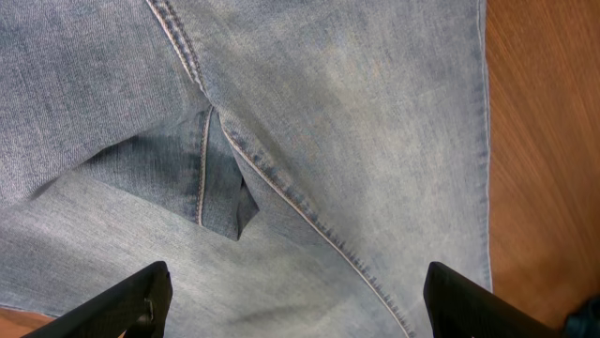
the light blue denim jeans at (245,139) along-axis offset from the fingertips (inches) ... 5.2
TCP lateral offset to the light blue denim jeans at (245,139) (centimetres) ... left 3.8
